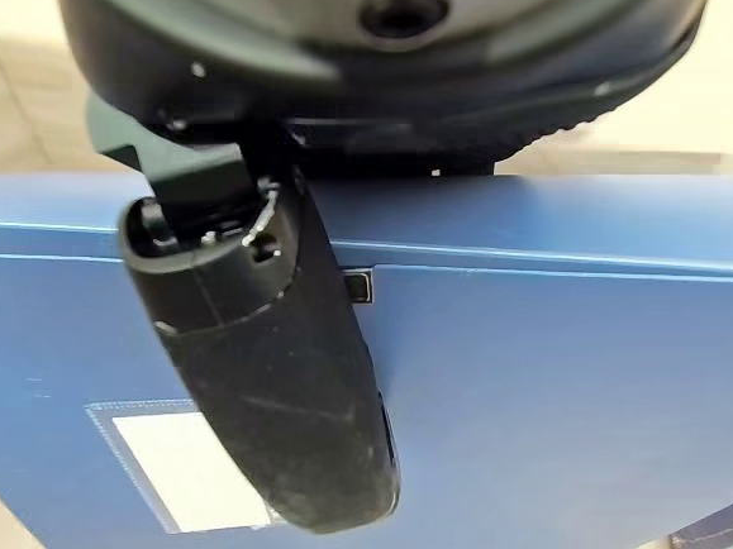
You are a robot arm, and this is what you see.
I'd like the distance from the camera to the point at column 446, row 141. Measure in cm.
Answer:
6.4 cm
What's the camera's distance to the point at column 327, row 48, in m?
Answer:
0.049 m
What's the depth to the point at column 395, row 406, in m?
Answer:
0.112 m
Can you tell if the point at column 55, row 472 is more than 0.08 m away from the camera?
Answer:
Yes
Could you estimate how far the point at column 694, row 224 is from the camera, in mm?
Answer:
100 mm
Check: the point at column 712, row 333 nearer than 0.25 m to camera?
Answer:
Yes
